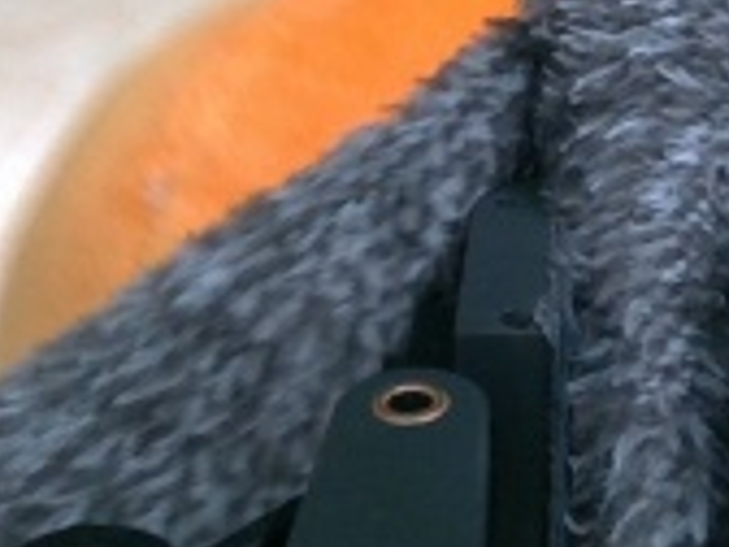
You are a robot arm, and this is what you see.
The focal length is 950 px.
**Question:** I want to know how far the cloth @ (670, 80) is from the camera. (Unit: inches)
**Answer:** approx. 3.6 inches

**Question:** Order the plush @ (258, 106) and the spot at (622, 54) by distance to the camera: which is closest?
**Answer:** the spot at (622, 54)

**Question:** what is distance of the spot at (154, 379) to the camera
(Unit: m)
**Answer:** approx. 0.090 metres

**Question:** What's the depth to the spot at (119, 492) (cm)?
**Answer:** approx. 8.6 centimetres

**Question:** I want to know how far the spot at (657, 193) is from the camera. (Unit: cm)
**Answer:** approx. 8.6 centimetres

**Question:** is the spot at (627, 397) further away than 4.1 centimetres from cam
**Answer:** yes

